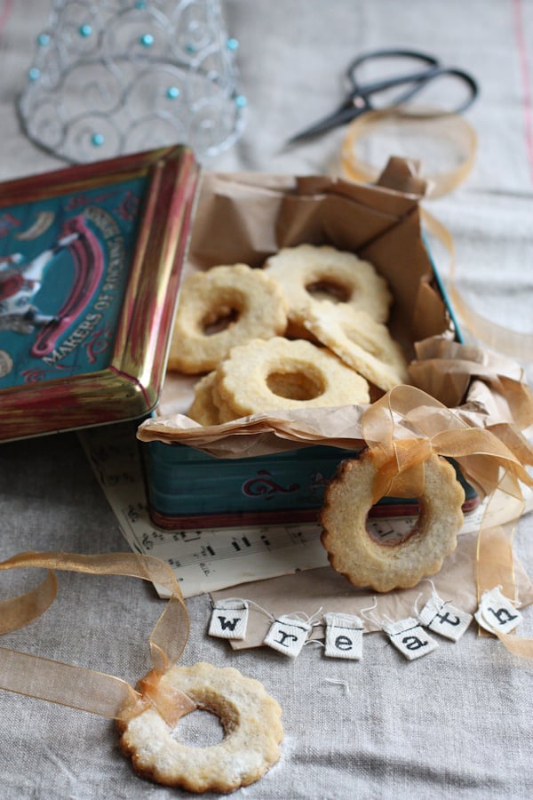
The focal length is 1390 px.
Operator: Estimate the decorative tin box at (250, 240)'s real width, not how big it looks in the image.
Robot: About 6.8 inches
Operator: In this image, is the ring-shaped cookie at (216, 759) narrower than 5 inches?
Robot: Yes
Operator: For this photo, is the ring-shaped cookie at (216, 759) or the decorative tin box at (250, 240) closer to the camera?
Robot: The ring-shaped cookie
Operator: Tell me the distance from the viewpoint to the teal tin box base.
Robot: About 22.3 inches
